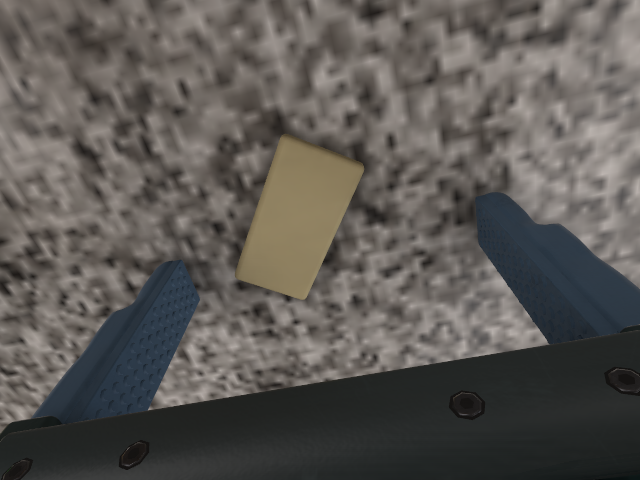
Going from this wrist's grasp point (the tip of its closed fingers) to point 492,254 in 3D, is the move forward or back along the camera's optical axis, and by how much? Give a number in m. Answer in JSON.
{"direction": "back", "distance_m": 0.020}

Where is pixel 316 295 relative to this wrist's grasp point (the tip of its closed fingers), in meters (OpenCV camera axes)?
(-0.004, 0.019, 0.013)

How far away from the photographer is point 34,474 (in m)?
0.063

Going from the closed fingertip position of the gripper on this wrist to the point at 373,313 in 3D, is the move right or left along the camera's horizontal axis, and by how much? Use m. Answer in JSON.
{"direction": "right", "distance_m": 0.020}

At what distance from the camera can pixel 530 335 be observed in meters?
0.173

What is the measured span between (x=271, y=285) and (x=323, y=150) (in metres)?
0.057

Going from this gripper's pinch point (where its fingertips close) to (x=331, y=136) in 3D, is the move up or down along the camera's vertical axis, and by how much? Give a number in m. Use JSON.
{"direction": "up", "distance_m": 0.039}

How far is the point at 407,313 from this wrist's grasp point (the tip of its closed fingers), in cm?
4.6

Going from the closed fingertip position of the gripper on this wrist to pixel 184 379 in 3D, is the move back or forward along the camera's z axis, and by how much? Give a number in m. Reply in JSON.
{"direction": "forward", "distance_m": 0.037}

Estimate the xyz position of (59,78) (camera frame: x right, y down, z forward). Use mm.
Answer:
(-83, -51, 127)

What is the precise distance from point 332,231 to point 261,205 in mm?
27

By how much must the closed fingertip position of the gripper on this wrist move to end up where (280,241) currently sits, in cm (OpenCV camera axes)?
(-1.7, -0.4, -0.6)

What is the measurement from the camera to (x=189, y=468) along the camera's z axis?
0.057 m

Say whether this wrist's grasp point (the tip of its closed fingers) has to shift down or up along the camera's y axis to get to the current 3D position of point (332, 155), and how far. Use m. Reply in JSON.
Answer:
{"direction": "up", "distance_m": 0.032}

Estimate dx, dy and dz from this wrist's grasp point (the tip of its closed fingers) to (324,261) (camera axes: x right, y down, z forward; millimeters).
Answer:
(-1, 4, 5)

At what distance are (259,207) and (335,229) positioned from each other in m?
0.028

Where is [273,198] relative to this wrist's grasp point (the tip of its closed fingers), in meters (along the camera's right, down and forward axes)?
(-0.019, -0.019, -0.014)

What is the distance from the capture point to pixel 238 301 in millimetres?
167

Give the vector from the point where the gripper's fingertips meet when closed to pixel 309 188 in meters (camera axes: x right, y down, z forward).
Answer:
(-0.006, -0.022, -0.016)

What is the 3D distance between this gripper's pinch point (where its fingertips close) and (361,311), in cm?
3.4
